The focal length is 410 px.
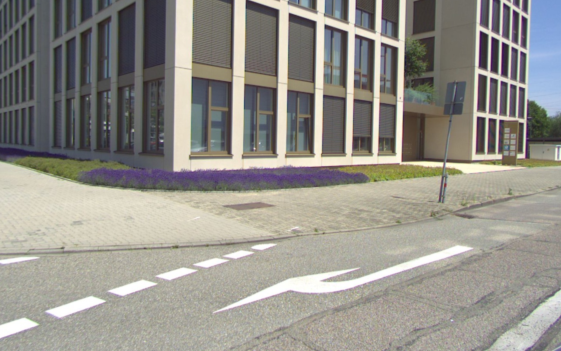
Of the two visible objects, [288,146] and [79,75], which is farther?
[79,75]

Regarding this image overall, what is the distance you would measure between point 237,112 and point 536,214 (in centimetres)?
1082

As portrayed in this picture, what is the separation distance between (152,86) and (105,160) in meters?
3.94

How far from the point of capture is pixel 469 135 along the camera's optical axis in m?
35.8

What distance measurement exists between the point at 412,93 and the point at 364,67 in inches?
244

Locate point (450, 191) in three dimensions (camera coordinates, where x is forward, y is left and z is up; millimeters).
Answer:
(14691, -5792, -516)

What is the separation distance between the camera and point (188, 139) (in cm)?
1540

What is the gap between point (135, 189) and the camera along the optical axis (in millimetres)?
11620

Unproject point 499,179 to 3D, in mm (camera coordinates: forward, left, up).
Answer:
(20310, -10253, -162)

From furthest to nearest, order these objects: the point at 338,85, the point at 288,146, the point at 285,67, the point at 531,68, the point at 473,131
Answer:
the point at 531,68, the point at 473,131, the point at 338,85, the point at 288,146, the point at 285,67

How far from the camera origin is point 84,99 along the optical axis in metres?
22.7

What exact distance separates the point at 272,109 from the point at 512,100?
32.1 m

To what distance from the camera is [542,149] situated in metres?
49.5

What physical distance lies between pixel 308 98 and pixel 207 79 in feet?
21.6

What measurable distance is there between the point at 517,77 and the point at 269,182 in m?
39.0

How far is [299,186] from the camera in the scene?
14.0 m

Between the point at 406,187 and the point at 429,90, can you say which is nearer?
the point at 406,187

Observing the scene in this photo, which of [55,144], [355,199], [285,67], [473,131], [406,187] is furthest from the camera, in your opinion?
[473,131]

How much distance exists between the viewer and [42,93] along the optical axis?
29.4 meters

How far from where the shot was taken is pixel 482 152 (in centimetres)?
3668

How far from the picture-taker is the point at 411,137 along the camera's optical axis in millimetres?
36262

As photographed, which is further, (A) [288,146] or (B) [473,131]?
(B) [473,131]

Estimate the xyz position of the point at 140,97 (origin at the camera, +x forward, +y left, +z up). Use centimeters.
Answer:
(1681, 605, 321)
